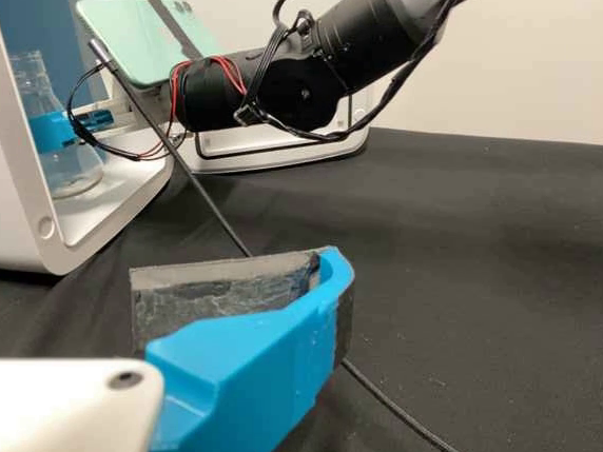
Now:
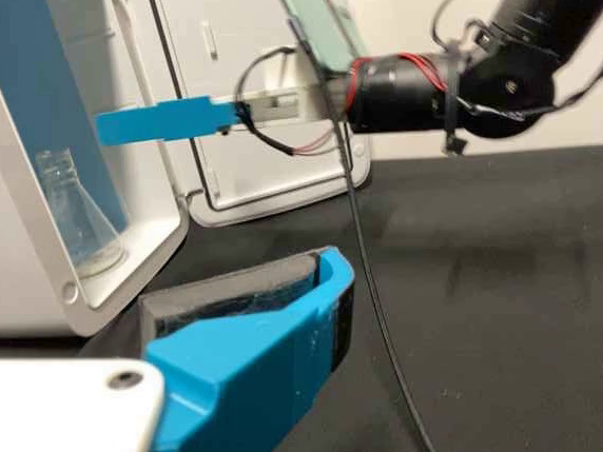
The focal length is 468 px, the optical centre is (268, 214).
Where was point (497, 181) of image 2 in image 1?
[492, 167]
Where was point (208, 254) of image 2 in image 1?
[192, 202]
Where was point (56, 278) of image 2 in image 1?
[32, 212]
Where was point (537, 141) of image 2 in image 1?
[533, 131]
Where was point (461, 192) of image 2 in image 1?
[456, 173]
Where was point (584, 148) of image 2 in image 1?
[579, 145]
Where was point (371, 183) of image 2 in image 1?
[365, 151]
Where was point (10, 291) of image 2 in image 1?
out of view
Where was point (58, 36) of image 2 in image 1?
out of view
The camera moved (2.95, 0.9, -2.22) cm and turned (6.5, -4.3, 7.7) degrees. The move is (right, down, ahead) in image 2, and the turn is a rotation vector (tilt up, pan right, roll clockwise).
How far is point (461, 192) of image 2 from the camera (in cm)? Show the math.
Match in image 1: (456, 173)
Lens distortion: small
With the camera's turn undone = (456, 173) rotated by (-6.5, 4.3, -7.7) degrees = (493, 198)
Parallax in x = 493 - 461 = 32 px
Pixels from centre = 493 - 268 = 225 px
Depth = (focal length * move right - pixels from centre * move ahead) / parallax = (468 * 2.95 - 225 * (-2.22)) / 32 = (1380.6 - (-499.5)) / 32 = 1880.1 / 32 = 58.8 cm
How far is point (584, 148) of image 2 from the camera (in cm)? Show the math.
Match in image 1: (579, 145)
Lens distortion: too large to triangulate
Estimated depth ~ 63.9 cm
